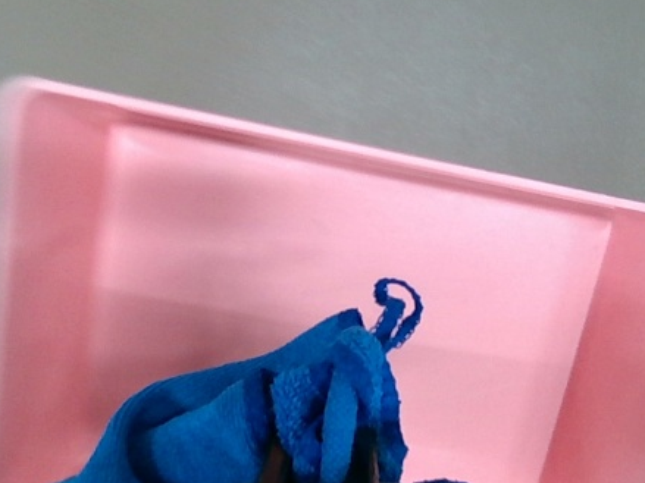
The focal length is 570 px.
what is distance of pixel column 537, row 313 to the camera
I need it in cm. It's roughly 34.2 centimetres from the lens.
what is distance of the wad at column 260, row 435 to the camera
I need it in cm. It's roughly 14.8 centimetres from the lens.
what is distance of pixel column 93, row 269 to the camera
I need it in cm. It's roughly 33.4 centimetres from the lens.
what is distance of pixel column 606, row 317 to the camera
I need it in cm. It's roughly 32.3 centimetres from the lens.
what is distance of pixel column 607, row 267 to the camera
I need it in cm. It's roughly 32.9 centimetres from the lens.
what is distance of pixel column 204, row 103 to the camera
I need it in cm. It's roughly 31.9 centimetres from the lens.
